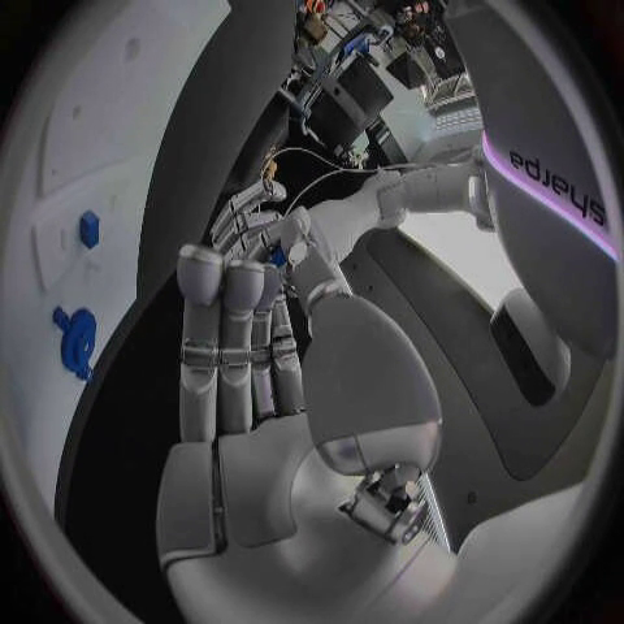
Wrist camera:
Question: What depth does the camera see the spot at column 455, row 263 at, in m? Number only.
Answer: 1.30

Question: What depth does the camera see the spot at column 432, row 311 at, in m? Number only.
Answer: 1.44

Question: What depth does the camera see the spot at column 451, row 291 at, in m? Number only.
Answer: 1.31

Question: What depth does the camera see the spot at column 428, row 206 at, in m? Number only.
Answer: 0.31

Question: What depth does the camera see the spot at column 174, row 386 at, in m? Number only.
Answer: 0.57

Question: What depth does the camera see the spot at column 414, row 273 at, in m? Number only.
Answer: 1.72

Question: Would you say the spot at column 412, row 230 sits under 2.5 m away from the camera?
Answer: Yes.

